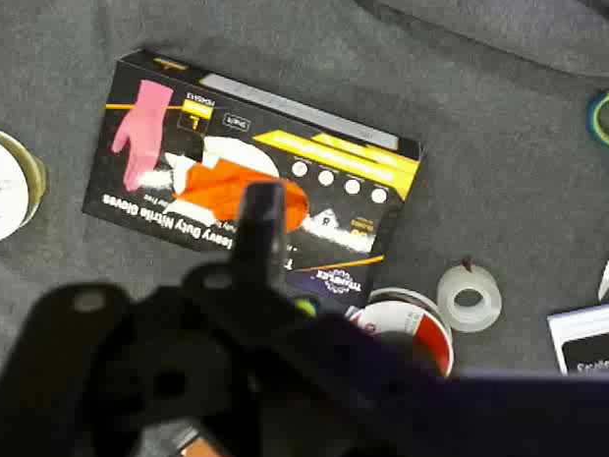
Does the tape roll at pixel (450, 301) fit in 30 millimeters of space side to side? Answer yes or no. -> no
